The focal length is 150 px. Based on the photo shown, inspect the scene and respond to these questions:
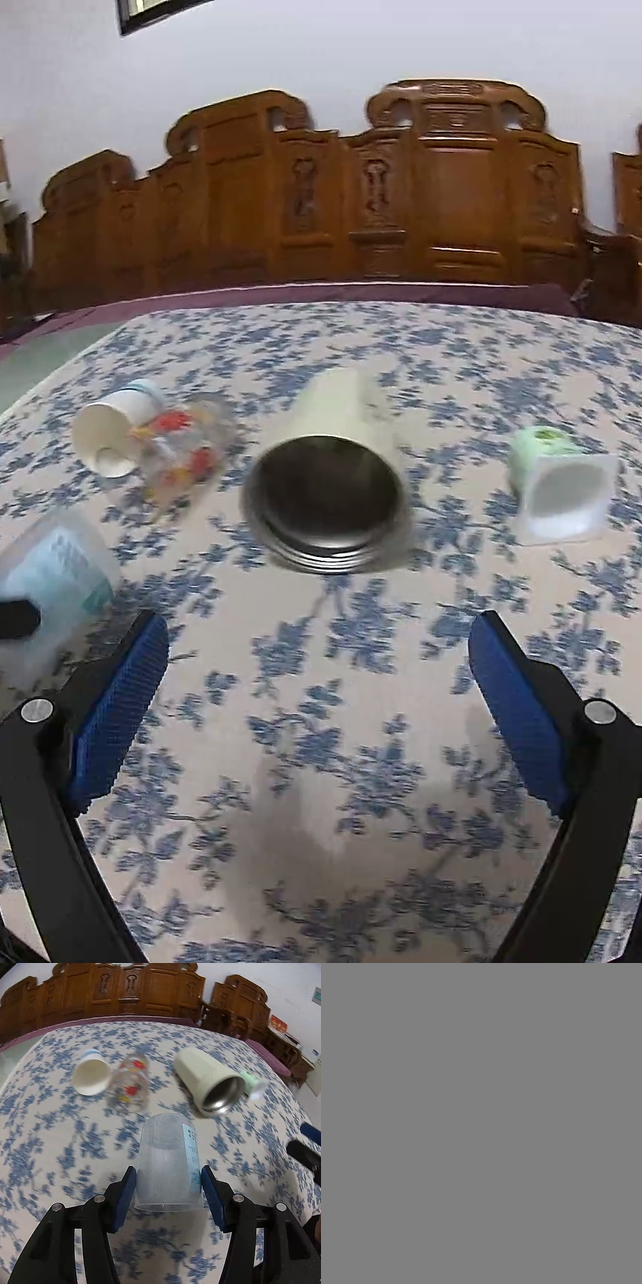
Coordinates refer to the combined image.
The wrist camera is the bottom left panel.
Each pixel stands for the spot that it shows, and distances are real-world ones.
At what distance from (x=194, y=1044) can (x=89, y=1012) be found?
40.51 inches

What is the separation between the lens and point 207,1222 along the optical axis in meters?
0.155

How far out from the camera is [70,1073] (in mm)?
284

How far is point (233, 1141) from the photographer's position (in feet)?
0.779

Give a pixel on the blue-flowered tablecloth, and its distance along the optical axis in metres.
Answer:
(46, 1156), 0.173 metres

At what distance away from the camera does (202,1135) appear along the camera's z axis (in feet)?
0.775

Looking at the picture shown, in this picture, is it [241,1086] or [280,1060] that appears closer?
[241,1086]

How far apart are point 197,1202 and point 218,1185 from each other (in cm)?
2.4

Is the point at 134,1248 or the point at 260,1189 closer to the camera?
the point at 134,1248

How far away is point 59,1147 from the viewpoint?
7.27 inches

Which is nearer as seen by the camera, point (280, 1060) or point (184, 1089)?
point (184, 1089)

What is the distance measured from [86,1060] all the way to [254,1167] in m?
0.329

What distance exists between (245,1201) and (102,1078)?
0.849 ft

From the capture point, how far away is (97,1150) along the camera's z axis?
0.194 meters

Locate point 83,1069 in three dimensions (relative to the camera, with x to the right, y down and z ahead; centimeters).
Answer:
(-12.7, -8.9, 21.5)

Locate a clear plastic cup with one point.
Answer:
(168, 1160)

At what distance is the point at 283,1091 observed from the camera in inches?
16.24

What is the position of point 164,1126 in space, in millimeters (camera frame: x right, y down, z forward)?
(3, 2, 129)

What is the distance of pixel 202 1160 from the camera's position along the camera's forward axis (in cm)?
20.9
